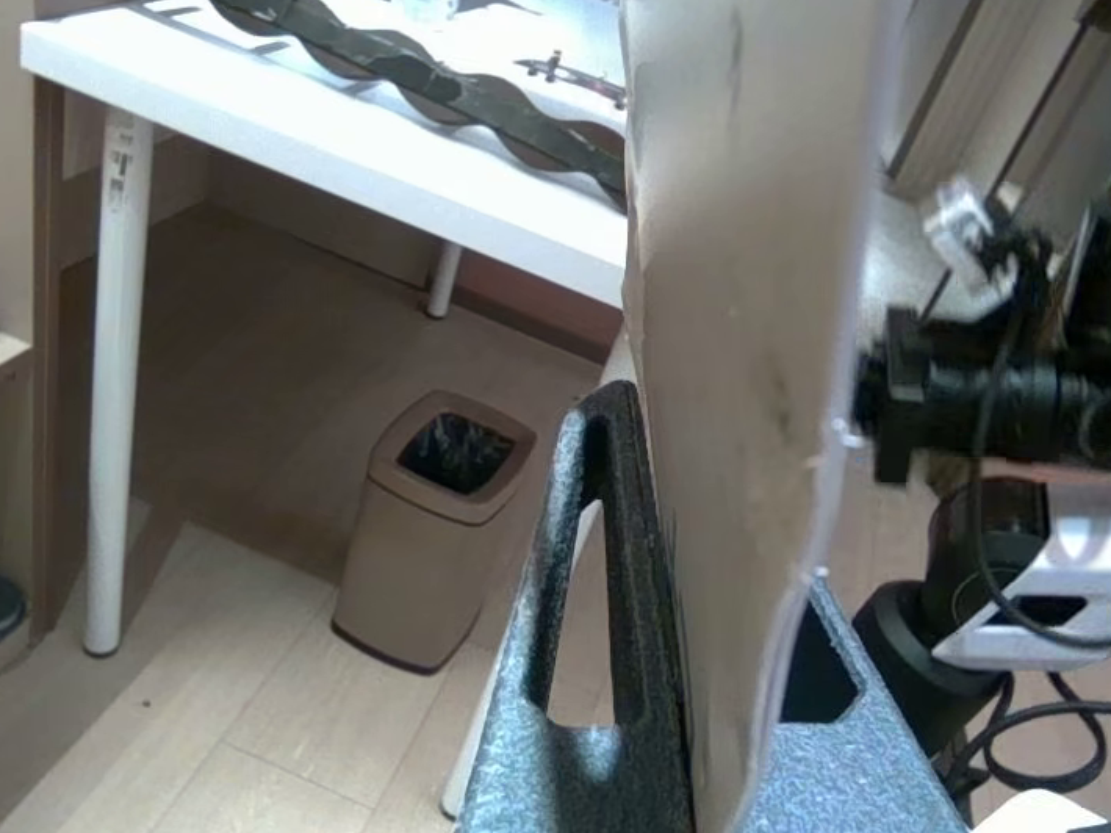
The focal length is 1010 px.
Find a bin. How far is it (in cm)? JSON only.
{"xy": [429, 530], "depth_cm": 117.8}
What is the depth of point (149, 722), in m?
1.139
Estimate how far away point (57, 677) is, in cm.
114.7
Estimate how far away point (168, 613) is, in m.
1.265
